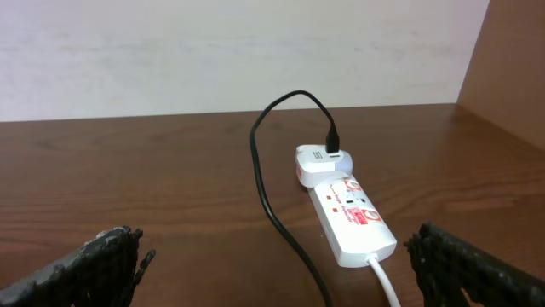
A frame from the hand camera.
- the socket at (351, 217) fingertip range: 22.4 centimeters
